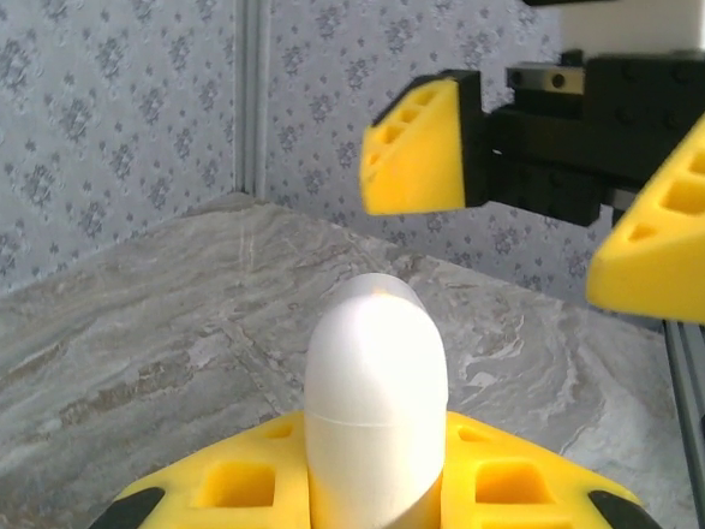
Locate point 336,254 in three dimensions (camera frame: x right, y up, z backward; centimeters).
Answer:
(-2.2, 1.5, -69.5)

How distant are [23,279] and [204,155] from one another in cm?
33.1

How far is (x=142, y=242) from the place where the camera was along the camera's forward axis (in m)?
0.659

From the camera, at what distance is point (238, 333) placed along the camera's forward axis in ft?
1.703

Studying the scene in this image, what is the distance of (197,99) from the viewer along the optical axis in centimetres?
73.0

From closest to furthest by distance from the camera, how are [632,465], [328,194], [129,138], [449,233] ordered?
[632,465]
[129,138]
[449,233]
[328,194]

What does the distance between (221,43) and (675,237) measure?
2.526 feet

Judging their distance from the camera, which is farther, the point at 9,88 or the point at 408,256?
the point at 408,256

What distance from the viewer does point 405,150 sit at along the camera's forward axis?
181 millimetres

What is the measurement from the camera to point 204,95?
74.2 centimetres

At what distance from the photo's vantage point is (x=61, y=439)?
0.383m

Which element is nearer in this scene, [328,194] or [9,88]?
[9,88]

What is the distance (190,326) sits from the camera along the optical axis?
1.705 ft

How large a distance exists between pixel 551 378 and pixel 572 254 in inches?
10.11

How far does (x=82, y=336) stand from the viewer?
0.487 m

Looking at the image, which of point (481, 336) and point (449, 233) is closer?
point (481, 336)

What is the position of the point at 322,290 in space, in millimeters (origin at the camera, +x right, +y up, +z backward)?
(-38, -33, -612)

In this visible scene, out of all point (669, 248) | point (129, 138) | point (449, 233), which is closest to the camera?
point (669, 248)

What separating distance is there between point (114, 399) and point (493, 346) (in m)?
0.401

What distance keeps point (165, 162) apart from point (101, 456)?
18.16 inches

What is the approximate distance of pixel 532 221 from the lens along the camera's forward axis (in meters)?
0.707

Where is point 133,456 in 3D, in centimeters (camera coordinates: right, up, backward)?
(-17.4, -15.3, -37.7)

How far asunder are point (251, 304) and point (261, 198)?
0.312 metres
